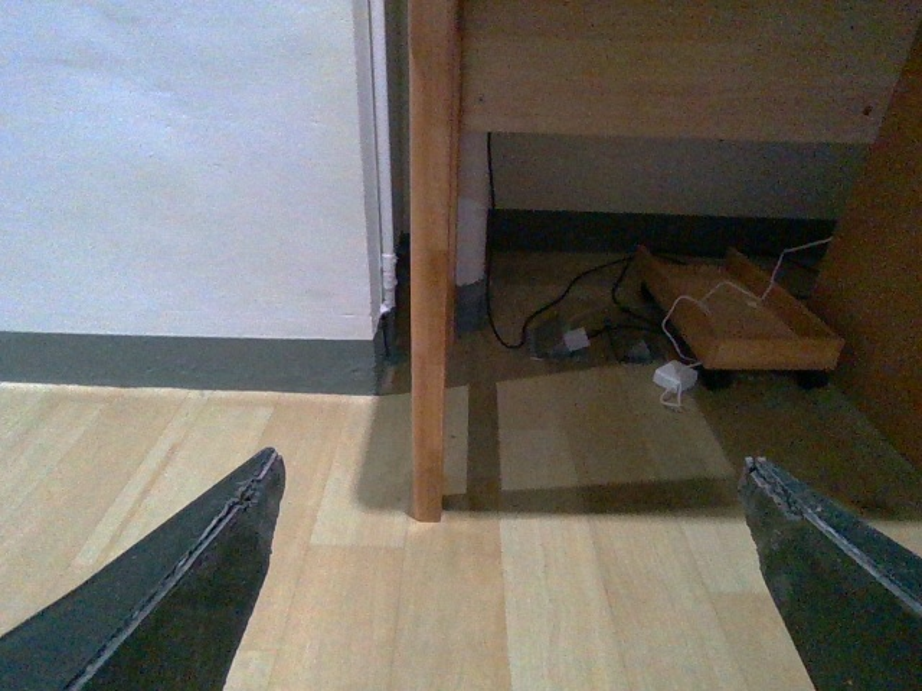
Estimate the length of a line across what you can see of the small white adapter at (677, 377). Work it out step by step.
Actual size ~ 6.7 cm
Endpoints: (658, 369), (693, 385)
Apparent size = sqrt((693 - 658)**2 + (385 - 369)**2) = 38 px
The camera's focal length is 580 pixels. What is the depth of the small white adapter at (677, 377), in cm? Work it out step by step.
Depth = focal length * actual size / apparent size = 580 * 6.7 / 38 = 102.3 cm
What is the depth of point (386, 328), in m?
1.002
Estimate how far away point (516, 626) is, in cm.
63.1
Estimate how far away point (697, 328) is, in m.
1.047
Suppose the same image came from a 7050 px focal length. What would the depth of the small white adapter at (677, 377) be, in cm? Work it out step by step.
Depth = focal length * actual size / apparent size = 7050 * 6.7 / 38 = 1243.0 cm
